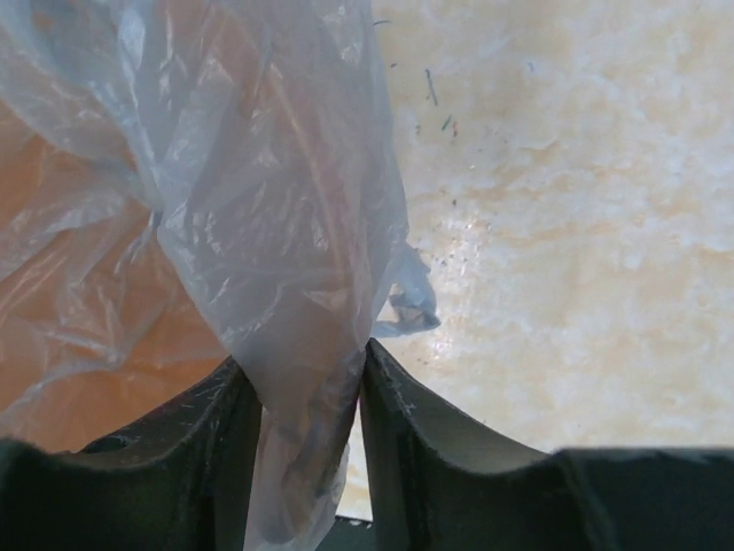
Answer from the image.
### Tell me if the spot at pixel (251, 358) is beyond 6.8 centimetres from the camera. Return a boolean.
True

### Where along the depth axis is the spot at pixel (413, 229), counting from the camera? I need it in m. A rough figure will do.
Around 0.35 metres

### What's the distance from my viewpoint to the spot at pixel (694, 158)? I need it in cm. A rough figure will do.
Around 35 centimetres

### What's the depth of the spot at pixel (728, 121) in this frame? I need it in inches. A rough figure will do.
Around 14 inches

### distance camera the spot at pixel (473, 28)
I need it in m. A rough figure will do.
Around 0.33 metres

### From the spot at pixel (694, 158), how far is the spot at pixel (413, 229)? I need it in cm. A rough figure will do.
Around 19 centimetres

